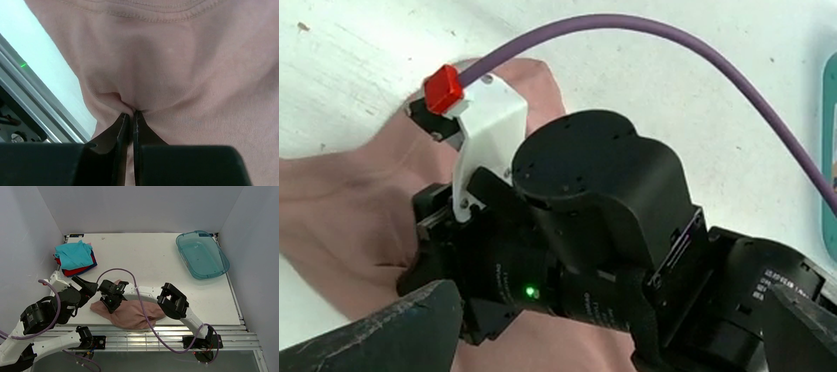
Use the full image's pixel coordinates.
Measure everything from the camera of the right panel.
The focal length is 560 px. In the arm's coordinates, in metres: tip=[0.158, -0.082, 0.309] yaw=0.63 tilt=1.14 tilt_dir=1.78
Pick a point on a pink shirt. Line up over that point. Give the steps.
Pink shirt: pixel (335, 208)
Going straight down, the gripper lands at: (329, 286)
Gap right in the image: about 0.002 m
Gap up in the image: about 0.053 m
Image right, in the arm's axes = (cos(yaw), sin(yaw)) = (cos(0.63), sin(0.63)) = (0.808, 0.589)
Image up, in the arm's axes = (-sin(yaw), cos(yaw)) = (-0.589, 0.808)
Move = gap right * image right + gap up * image up = 0.002 * (0.808, 0.589) + 0.053 * (-0.589, 0.808) = (-0.030, 0.044) m
Goal = tip + move = (0.158, -0.082) + (-0.030, 0.044) = (0.128, -0.038) m
Distance to move = sqrt((-0.030)^2 + 0.044^2) = 0.053 m
Already lined up (within 0.02 m)? 0.053 >= 0.02, so no
